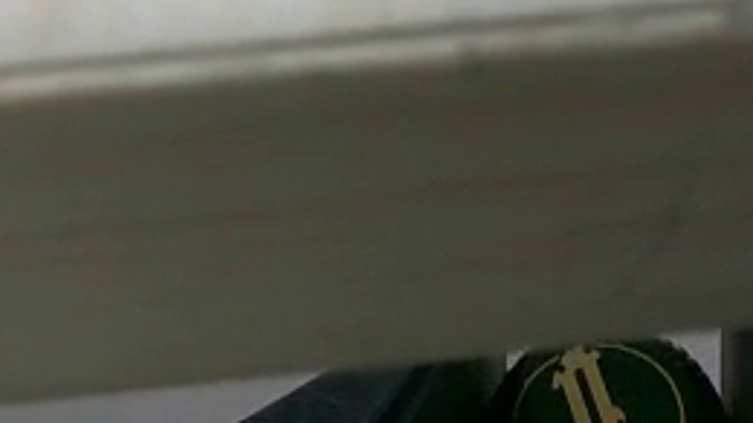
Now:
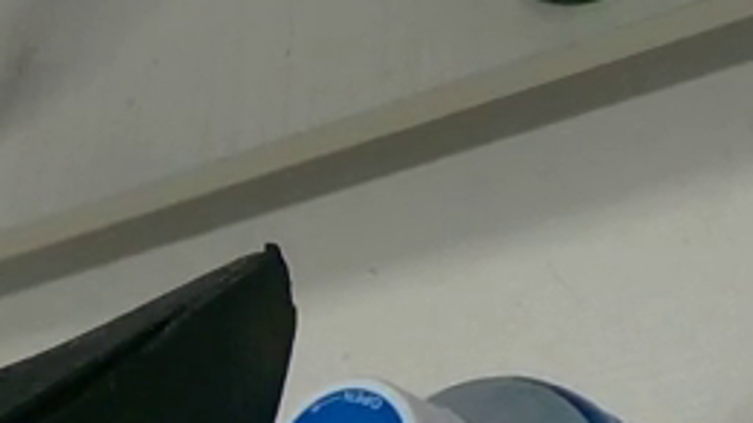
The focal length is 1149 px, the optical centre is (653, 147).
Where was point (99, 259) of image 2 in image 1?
out of view
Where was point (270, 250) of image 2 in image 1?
on the gripper
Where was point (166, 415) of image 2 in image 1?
on the gripper
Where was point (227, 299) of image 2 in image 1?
on the gripper
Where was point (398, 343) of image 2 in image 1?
out of view
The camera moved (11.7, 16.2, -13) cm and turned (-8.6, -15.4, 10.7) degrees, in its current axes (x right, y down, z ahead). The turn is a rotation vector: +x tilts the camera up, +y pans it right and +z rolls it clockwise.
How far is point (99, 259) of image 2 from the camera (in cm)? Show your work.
Same point in image 1: out of view, so can't triangulate
Depth ≈ 50.6 cm
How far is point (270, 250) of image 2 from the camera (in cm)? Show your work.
Same point in image 1: it moves with the camera, so can't triangulate
Depth ≈ 14.5 cm
